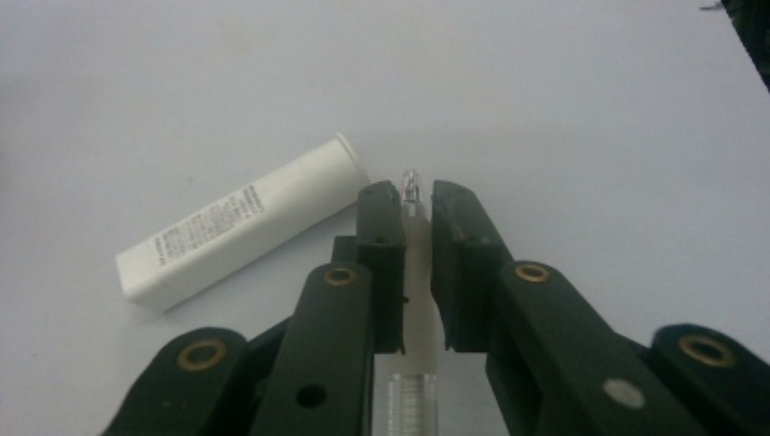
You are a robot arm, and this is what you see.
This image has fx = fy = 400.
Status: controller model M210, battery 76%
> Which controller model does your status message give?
The controller model is M210.
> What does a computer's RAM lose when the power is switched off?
The data stored in it
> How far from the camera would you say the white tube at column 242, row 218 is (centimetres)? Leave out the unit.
13.2
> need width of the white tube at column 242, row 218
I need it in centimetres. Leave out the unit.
2.4
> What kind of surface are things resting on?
A plain, pale flat surface
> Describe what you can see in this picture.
My black gripper jaws are around a slim white pen-like object with a clear tip, and a white tube with printed text lies to the left on a pale surface.
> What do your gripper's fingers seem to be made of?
Black plastic, by the look of it
